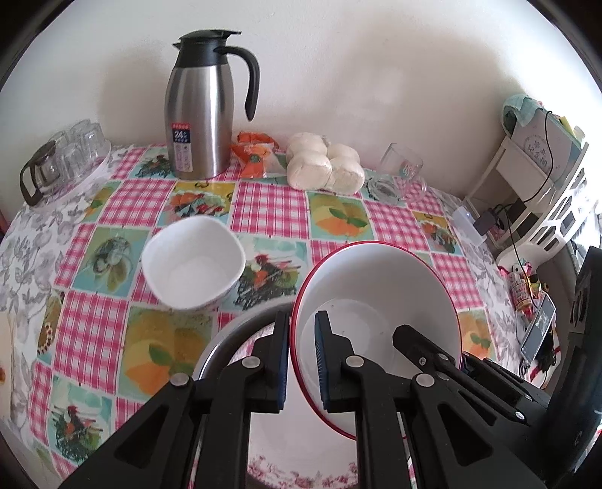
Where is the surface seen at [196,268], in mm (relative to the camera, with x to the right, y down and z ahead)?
(-137, 12, 287)

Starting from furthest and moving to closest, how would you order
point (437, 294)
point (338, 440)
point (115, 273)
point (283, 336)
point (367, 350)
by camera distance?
point (115, 273) > point (338, 440) > point (367, 350) > point (437, 294) > point (283, 336)

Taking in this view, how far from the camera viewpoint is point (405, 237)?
414mm

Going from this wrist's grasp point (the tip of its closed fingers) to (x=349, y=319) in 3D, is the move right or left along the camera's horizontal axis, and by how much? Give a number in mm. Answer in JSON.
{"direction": "right", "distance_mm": 37}

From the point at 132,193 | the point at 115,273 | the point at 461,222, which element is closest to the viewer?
the point at 115,273

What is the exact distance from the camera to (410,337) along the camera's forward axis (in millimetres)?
140

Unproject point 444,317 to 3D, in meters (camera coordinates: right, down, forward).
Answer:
(0.099, 0.040, 0.132)

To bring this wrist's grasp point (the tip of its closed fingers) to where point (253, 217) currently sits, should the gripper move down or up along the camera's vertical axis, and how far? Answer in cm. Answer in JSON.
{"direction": "up", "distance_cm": 10.0}

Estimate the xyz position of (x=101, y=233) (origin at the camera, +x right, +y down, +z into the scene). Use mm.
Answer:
(-327, -42, 276)

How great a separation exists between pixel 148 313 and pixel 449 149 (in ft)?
2.595

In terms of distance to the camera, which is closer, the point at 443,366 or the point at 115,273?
the point at 443,366

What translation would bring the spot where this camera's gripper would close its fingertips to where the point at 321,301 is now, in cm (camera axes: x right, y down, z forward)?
(1.5, -0.5, 2.8)

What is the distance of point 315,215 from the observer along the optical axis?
0.390 m

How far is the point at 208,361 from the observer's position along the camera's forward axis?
0.179 metres

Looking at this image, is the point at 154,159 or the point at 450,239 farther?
the point at 450,239

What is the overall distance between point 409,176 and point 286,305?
0.360 m

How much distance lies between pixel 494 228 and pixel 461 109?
42.6 centimetres

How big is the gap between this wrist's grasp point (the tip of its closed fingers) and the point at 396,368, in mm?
90

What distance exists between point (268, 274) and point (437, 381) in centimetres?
26.3

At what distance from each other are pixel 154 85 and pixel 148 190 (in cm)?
27.6

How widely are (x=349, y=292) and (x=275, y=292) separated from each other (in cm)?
15.0

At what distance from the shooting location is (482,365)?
0.111m

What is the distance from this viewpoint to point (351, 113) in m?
0.460

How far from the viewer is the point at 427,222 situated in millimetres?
471

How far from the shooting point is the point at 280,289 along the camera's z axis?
30.1cm

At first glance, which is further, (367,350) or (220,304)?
(220,304)

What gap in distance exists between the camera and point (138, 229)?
0.299 m
